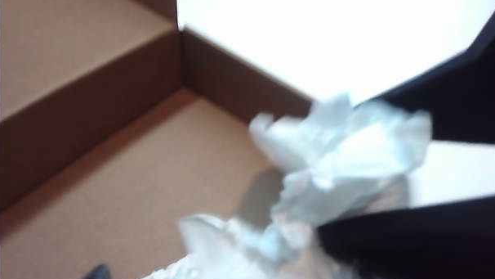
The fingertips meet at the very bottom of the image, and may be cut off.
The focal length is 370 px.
Determine the displacement, expressed in the gripper frame, that brings the fingertips to the hanging wad at column 350, row 153.
right: 1.4 in, up: 0.6 in, forward: 1.4 in

